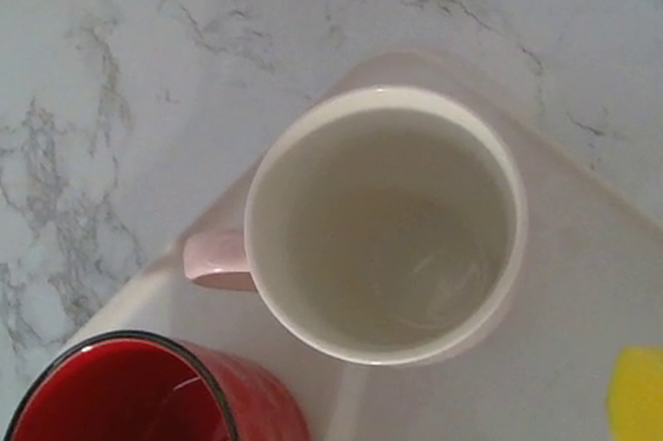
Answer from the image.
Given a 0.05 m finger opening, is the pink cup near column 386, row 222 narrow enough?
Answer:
no
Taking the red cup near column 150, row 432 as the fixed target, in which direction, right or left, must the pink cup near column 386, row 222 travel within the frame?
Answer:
left
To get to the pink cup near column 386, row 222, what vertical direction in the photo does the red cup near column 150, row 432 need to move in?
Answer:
up
